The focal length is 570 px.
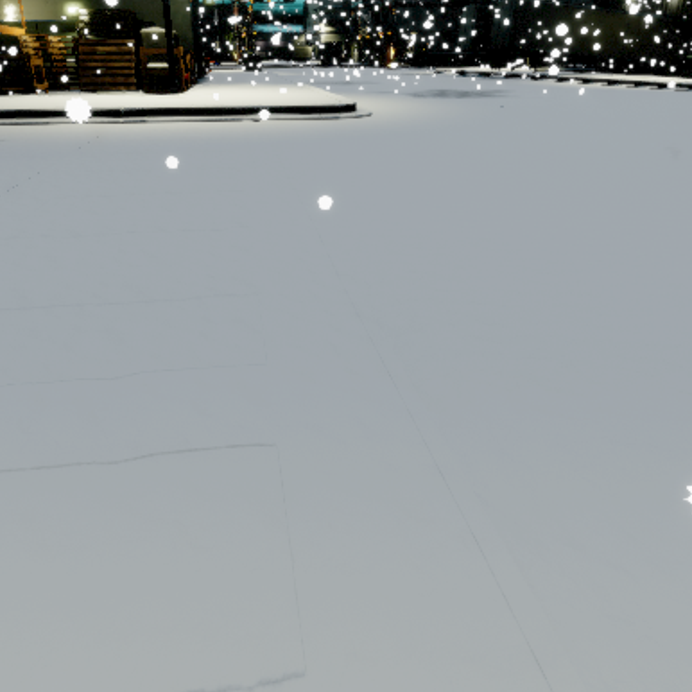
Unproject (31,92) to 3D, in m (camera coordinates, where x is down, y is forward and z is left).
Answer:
(-8.77, 18.53, 10.86)

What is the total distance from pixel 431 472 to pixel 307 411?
0.55 metres

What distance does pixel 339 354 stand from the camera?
8.70 ft

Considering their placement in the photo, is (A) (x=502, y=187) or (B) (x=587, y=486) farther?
(A) (x=502, y=187)

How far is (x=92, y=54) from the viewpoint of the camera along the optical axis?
1976 cm

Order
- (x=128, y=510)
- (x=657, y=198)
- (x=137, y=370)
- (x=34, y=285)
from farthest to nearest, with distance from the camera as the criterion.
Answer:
(x=657, y=198) → (x=34, y=285) → (x=137, y=370) → (x=128, y=510)

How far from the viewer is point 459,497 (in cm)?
184

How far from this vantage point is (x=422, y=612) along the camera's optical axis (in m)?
1.50

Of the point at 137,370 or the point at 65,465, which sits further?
the point at 137,370

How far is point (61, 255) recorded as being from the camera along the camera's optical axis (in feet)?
12.6

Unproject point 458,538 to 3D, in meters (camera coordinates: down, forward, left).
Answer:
(0.53, 1.69, -0.31)

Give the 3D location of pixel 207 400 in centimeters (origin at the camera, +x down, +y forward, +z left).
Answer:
(20, 228, 55)

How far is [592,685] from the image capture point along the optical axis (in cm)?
136

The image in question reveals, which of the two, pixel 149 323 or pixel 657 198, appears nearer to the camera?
pixel 149 323

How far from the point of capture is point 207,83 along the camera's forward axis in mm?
22933

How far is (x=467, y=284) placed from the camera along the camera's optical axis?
348cm

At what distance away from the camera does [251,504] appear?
5.87ft

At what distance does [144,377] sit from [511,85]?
2943 cm

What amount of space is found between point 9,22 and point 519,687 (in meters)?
27.1

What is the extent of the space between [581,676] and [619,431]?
40.3 inches

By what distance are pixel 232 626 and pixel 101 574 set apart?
400 mm

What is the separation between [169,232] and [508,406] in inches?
121

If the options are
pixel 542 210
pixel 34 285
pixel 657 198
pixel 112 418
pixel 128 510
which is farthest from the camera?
pixel 657 198
